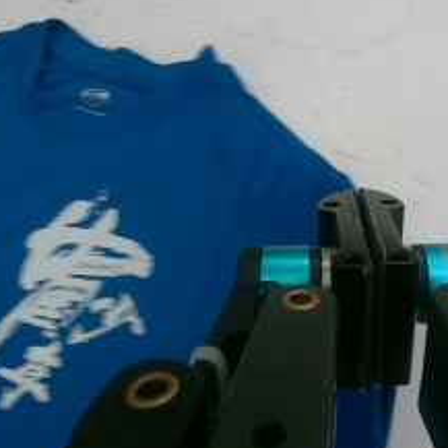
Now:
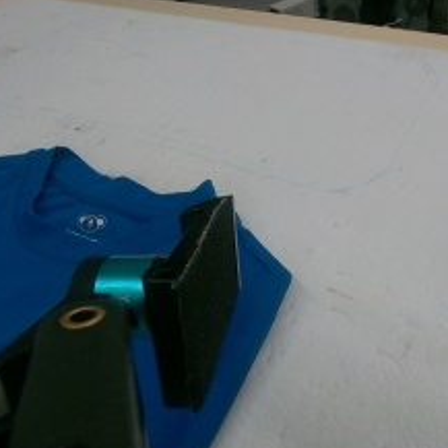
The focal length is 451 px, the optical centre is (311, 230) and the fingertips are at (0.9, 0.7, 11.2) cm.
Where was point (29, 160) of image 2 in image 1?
[25, 35]
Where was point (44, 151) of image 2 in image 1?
[37, 25]
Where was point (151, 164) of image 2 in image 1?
[150, 33]
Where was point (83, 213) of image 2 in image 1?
[86, 88]
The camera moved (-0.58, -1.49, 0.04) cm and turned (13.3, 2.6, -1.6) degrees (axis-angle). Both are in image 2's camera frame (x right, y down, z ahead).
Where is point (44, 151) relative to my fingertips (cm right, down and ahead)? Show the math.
Same point in image 1: (37, 25)
Lens distortion: small, but the point shifts too little to triangulate reliably
Depth ≈ 29.3 cm
Right of the camera ≈ -17.5 cm
Down from the camera ≈ -5.2 cm
From the fingertips = (right, down, depth) - fingertips = (-17.5, -5.2, 29.3) - (0.9, 0.7, 11.2) = (-18.4, -5.9, 18.1) cm
Would closing now pinch that exact spot? no
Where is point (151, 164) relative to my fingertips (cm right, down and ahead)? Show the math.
Same point in image 1: (150, 33)
Lens distortion: small
Without the rotation = (150, 33) rotated by (-13.3, -2.6, 1.6) degrees = (143, 142)
Shift in y = 142 - 164 = -22 px
Pixels from centre = 142 - 230 = -88 px
Depth = (focal length * move down - pixels from centre * move ahead) / shift = (451 * (-1.49) - (-88) * 0.04) / (-22) = (-671.99 - (-3.52)) / (-22) = -668.47 / (-22) = 30.4 cm
Right of the camera = (x - centre x) * depth / focal length = (151 - 311) * 30.4 / 451 = -10.8 cm
Down from the camera = (y - centre y) * depth / focal length = (164 - 230) * 30.4 / 451 = -4.4 cm
From the fingertips = (right, down, depth) - fingertips = (-10.8, -4.4, 30.4) - (0.9, 0.7, 11.2) = (-11.7, -5.1, 19.2) cm
Would closing now pinch that exact spot? no
